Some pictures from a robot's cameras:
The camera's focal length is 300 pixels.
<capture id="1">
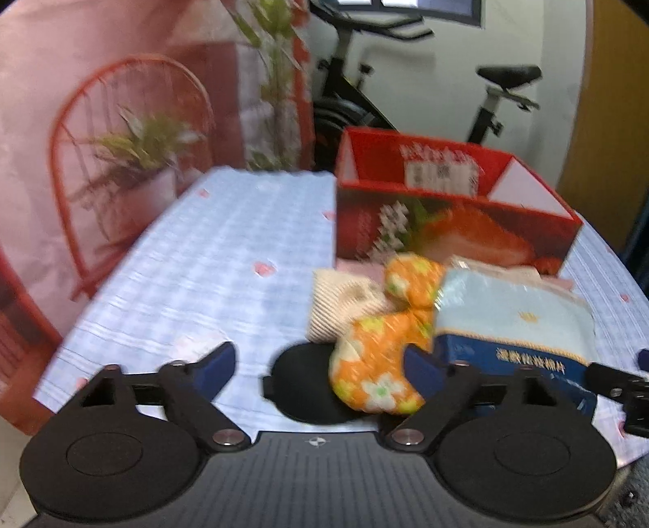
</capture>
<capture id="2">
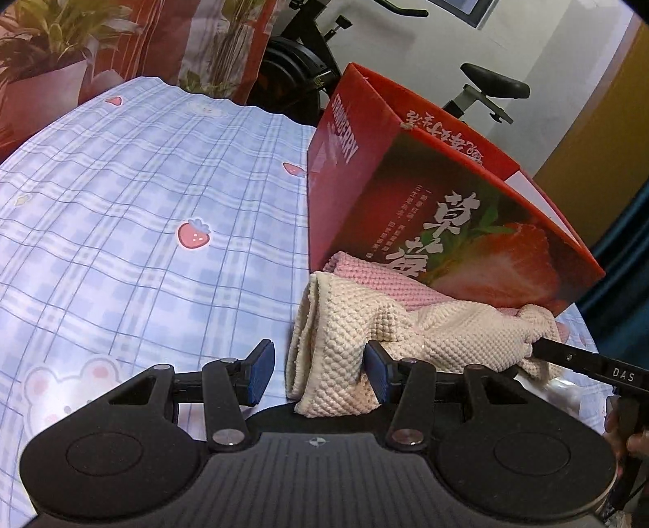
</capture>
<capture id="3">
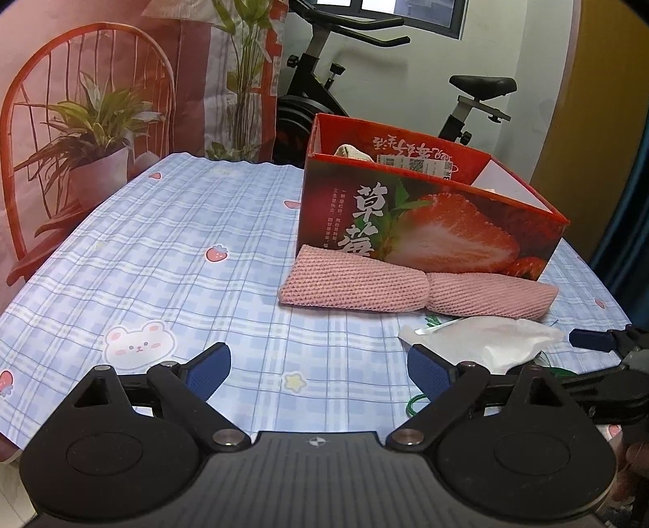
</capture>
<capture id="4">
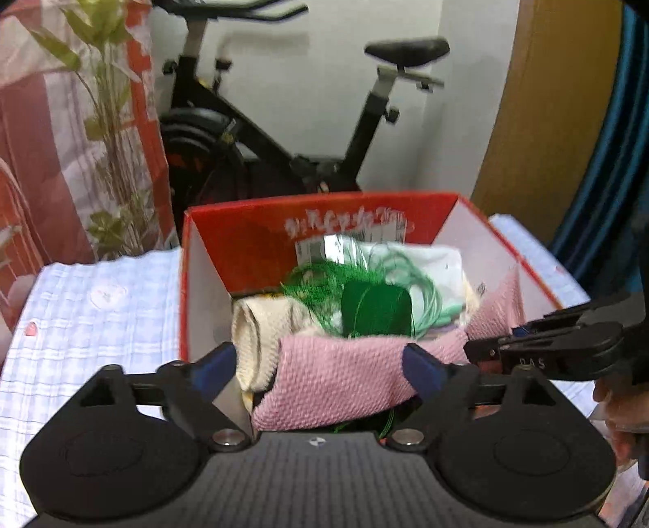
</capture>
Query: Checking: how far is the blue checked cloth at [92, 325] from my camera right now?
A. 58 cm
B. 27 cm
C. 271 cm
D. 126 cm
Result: B. 27 cm
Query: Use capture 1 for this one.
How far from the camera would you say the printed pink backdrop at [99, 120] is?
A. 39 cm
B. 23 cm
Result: A. 39 cm
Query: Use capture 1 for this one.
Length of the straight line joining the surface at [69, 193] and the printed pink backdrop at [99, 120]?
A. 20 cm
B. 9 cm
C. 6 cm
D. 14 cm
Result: D. 14 cm
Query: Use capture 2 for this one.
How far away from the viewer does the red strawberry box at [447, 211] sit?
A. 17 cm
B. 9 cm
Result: A. 17 cm
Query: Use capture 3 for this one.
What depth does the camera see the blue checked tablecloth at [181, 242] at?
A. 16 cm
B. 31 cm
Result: B. 31 cm
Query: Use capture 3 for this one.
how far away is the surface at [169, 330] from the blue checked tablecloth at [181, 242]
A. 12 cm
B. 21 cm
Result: A. 12 cm
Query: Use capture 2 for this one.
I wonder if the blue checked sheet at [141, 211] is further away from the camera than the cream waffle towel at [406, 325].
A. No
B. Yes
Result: B. Yes
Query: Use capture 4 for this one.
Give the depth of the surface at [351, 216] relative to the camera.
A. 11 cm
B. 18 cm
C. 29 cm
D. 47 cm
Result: C. 29 cm
